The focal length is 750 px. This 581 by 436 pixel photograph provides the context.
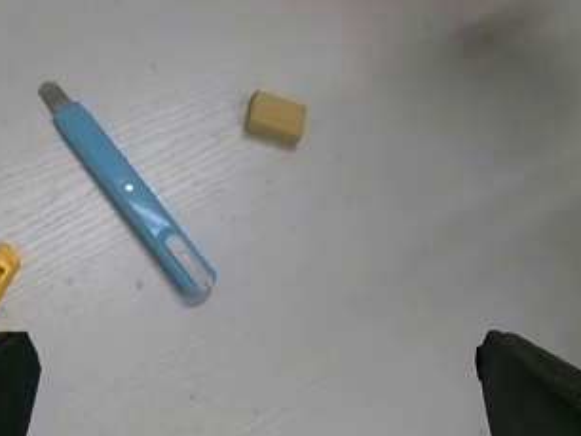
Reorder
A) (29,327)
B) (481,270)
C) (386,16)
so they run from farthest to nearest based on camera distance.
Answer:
(386,16) > (481,270) > (29,327)

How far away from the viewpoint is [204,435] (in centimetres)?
36.5

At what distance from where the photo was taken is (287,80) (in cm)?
45.6

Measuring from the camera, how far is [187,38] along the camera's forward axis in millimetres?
442

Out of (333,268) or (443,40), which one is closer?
(333,268)

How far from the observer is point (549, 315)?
0.461m

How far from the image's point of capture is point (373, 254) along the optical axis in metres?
0.434

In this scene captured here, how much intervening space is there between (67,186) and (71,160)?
0.050 feet

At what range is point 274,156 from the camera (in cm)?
43.4

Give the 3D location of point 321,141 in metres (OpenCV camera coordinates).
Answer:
(0.019, -0.045, 0.449)

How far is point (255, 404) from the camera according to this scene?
1.245ft

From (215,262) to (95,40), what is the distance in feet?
0.469

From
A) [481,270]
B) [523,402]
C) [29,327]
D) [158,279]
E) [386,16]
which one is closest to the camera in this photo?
[523,402]

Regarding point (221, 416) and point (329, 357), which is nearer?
point (221, 416)

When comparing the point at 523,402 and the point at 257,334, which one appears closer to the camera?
the point at 523,402

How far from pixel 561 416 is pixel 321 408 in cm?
29.4

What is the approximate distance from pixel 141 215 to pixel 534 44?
0.319 m

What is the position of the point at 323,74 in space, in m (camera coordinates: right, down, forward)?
(0.020, -0.088, 0.466)

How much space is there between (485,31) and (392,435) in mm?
291

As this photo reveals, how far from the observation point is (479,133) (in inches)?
19.40

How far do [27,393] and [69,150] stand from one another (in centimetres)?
26.8

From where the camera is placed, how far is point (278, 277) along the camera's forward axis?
1.342 ft

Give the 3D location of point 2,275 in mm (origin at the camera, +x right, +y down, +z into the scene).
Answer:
(-139, 28, 356)
